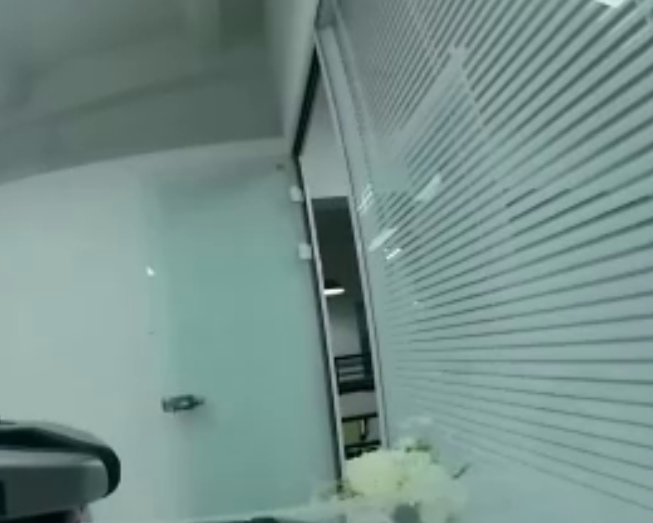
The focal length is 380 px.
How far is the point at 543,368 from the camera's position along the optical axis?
1.697 feet

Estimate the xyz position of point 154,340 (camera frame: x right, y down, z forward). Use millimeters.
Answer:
(-910, 408, 1844)

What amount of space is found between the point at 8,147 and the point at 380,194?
2.48 m

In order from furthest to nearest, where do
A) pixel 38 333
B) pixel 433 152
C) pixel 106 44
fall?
pixel 106 44
pixel 38 333
pixel 433 152

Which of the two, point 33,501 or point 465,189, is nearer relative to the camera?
point 33,501

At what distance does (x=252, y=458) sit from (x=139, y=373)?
2.533ft

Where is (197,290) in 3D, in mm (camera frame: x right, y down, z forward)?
(-688, 144, 1952)

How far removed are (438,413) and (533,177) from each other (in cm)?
53.9

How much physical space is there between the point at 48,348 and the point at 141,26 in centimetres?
220.8

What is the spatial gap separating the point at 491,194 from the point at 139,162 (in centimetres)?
205.5

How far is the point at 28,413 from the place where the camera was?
1.59 m

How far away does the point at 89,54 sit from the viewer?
227.2cm

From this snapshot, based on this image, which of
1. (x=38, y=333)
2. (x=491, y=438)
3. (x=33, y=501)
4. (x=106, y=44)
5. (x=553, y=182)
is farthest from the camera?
(x=106, y=44)

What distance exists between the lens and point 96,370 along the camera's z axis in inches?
68.51

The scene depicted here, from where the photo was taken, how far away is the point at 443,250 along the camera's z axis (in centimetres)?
79.4

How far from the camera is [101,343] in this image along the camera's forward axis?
5.855 feet

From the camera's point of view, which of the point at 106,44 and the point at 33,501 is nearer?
the point at 33,501

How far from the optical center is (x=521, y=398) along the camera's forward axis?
22.10 inches

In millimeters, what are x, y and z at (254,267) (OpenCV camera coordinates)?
(-382, 29, 2038)

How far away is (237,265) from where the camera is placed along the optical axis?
2.02m

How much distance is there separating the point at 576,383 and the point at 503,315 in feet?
0.58

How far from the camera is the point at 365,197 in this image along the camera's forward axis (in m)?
1.16
